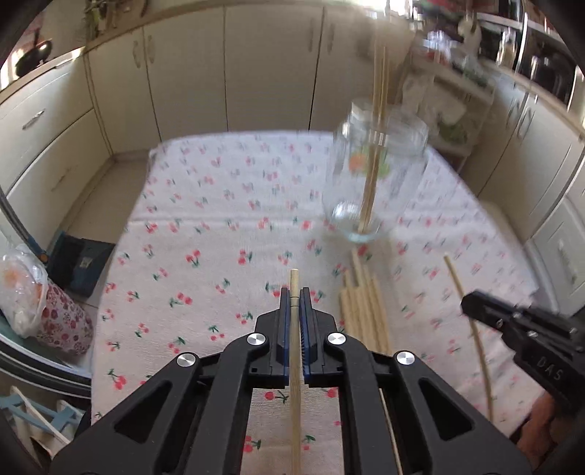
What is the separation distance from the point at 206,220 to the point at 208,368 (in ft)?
0.56

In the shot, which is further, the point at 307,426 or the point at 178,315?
the point at 178,315

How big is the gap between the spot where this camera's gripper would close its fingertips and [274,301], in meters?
0.05

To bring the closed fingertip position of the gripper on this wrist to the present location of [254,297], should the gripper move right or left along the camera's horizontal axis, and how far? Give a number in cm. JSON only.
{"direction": "left", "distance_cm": 2.9}

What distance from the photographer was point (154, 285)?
6.56 inches

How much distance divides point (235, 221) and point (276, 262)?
0.06 metres

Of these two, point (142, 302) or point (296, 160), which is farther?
point (296, 160)

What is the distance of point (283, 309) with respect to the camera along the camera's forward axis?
100 millimetres

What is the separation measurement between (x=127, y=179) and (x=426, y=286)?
1256 mm

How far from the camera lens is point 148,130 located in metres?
0.88

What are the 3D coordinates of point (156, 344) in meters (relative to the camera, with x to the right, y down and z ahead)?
(-0.102, 0.081, 0.135)

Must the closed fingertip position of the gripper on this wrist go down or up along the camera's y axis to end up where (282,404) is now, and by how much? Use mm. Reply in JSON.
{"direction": "down", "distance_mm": 78}

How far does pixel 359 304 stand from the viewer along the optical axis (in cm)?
17.3

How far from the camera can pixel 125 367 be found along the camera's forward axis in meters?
0.12

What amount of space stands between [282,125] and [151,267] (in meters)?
0.92

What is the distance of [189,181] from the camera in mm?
255

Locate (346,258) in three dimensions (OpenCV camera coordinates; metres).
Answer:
(0.052, 0.020, 0.205)

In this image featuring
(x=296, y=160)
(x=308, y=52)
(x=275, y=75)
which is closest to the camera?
(x=296, y=160)

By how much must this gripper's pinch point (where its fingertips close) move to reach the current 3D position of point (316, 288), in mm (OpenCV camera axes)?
(22, 7, 53)

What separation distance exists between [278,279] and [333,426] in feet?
0.42

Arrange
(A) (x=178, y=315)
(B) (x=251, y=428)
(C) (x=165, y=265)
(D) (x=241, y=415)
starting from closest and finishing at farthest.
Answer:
1. (D) (x=241, y=415)
2. (B) (x=251, y=428)
3. (A) (x=178, y=315)
4. (C) (x=165, y=265)

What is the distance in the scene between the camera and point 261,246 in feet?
0.68

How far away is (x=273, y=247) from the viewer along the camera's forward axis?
0.675 ft

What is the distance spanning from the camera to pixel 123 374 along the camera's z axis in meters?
0.11

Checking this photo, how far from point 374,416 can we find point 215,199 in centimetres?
24.0

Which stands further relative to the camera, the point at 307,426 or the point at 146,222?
the point at 146,222

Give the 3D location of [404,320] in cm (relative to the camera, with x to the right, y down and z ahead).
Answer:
(9.7, 7.1, 16.6)
